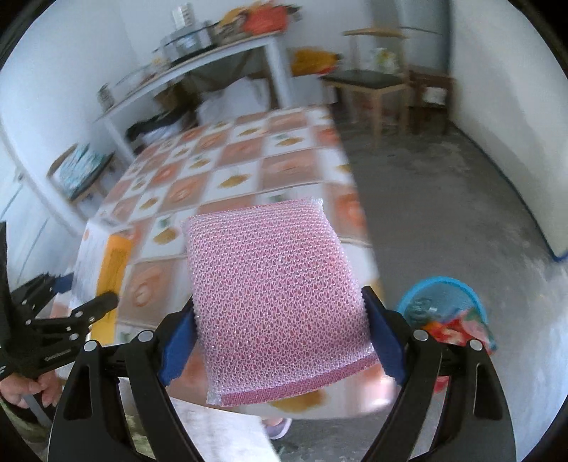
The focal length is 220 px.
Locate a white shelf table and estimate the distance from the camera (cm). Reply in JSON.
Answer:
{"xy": [227, 51], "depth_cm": 70.4}

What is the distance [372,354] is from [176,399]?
7.92 inches

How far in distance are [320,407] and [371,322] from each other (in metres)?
0.108

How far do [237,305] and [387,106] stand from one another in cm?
162.5

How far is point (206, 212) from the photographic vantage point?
314 millimetres

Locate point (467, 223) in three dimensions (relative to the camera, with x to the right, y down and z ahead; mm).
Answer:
(803, -50, 691)

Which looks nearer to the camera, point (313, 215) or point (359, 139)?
point (313, 215)

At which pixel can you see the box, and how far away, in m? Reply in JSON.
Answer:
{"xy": [103, 270], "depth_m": 0.143}

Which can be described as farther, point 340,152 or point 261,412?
point 340,152

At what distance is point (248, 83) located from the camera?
1289mm

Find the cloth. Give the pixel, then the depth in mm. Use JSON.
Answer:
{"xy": [227, 163], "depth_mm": 397}

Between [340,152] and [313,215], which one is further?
[340,152]

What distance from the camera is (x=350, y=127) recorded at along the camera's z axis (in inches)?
52.74

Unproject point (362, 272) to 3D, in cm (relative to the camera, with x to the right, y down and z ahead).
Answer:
(8.3, 3.8, 21.2)

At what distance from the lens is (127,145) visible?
1.151 metres

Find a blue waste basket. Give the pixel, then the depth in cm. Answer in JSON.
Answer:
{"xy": [447, 312], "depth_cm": 38.9}

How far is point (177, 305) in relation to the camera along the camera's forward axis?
8.73 inches

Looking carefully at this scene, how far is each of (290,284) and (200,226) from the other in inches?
2.26

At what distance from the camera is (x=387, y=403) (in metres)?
0.131

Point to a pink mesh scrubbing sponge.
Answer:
(273, 295)

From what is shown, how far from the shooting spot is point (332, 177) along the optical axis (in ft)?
0.996

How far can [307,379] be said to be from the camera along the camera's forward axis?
84 millimetres
